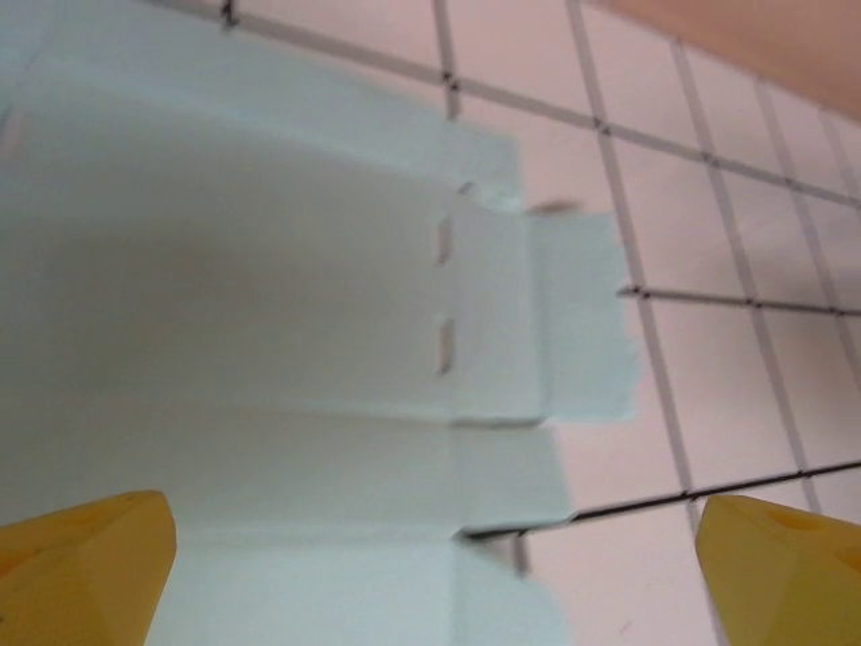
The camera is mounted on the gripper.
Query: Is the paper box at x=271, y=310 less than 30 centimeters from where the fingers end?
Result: Yes
